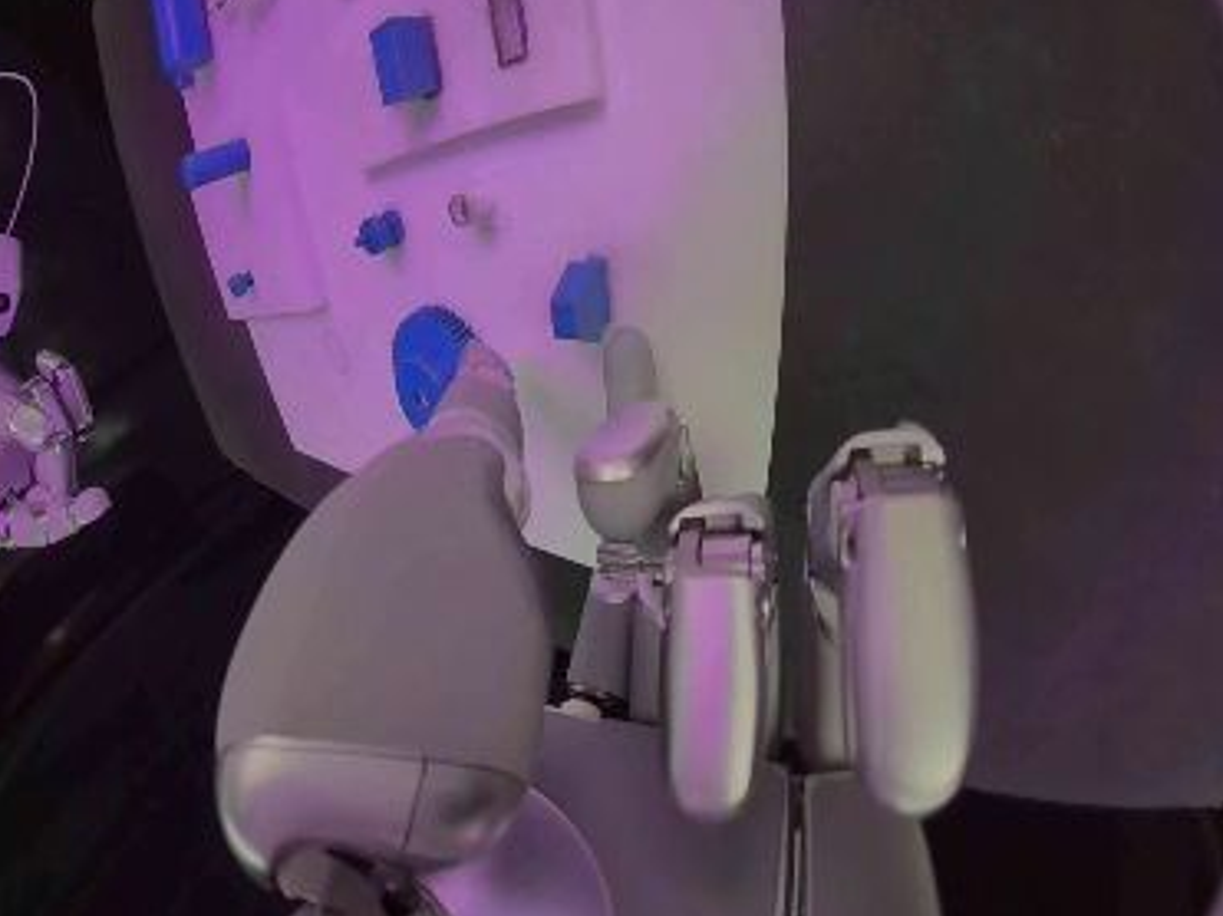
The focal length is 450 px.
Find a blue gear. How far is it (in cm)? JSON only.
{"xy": [430, 341], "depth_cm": 18.7}
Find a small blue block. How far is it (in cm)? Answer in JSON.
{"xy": [578, 308], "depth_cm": 13.1}
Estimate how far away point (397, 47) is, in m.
0.116
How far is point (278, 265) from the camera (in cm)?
22.7
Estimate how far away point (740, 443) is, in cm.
14.8
